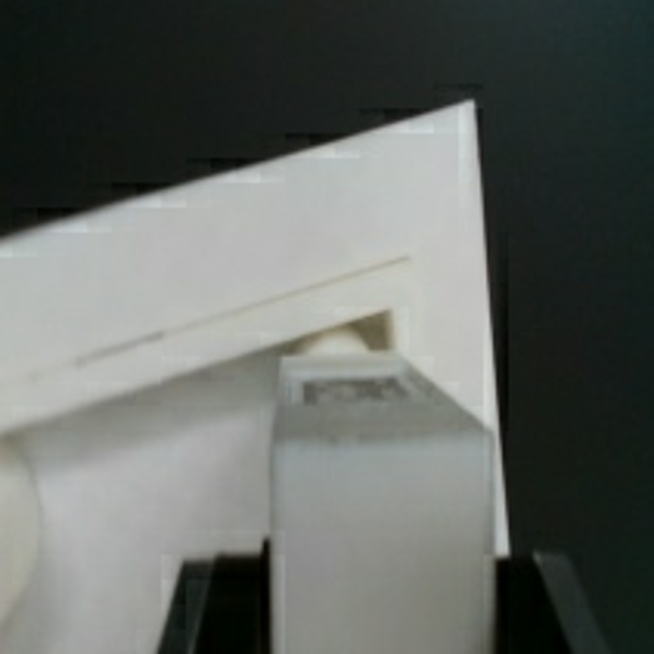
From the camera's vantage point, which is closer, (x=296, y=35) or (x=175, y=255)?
(x=175, y=255)

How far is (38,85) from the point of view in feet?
0.503

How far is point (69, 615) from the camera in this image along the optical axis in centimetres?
16.8

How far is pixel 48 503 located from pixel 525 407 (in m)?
0.161

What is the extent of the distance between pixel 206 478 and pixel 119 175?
0.061 metres

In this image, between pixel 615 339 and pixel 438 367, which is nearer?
pixel 438 367

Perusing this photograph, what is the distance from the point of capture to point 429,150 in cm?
13.0

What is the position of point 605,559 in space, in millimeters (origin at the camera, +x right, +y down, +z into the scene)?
(98, 46, 171)

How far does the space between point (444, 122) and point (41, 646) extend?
162 millimetres

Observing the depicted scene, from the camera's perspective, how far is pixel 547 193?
159 millimetres

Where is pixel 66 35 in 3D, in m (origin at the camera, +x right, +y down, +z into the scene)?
(-0.079, -0.050, 0.152)

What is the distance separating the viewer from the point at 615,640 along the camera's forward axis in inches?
6.83

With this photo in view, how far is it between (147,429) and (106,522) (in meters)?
0.023

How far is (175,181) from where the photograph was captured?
0.157m

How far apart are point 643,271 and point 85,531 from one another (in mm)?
193

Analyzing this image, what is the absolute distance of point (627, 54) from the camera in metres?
0.156

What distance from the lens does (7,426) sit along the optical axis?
0.136 meters

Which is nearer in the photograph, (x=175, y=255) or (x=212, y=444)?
(x=175, y=255)

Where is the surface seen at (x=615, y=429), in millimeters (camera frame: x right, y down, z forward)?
(99, 20, 167)

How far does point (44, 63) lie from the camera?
0.501 feet

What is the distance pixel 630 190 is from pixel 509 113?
1.71 inches
